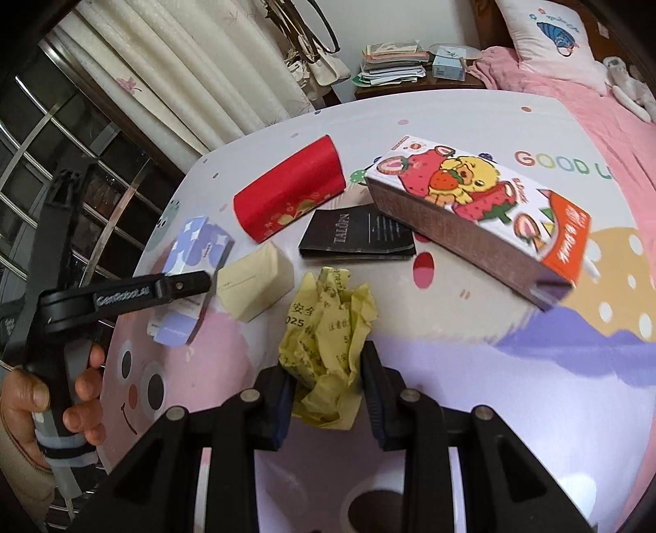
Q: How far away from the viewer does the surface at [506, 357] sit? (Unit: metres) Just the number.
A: 0.105
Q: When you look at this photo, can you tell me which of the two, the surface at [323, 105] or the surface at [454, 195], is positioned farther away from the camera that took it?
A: surface at [323, 105]
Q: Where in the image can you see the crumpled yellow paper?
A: [328, 324]
